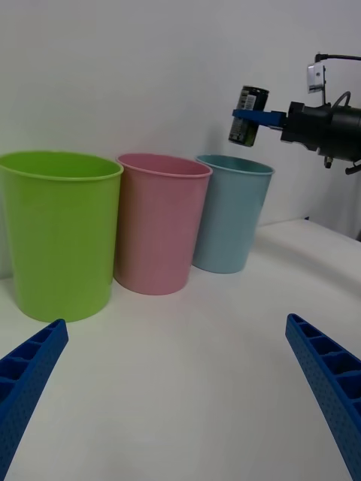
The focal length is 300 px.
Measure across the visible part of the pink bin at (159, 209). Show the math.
Actual size ≈ 26.2 cm
Edges: (160, 293), (165, 155)
Size in the image = √((165 − 160)² + (293 − 155)²) = 138 px
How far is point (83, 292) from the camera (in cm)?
41.9
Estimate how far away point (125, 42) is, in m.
0.485
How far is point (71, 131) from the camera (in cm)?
48.9
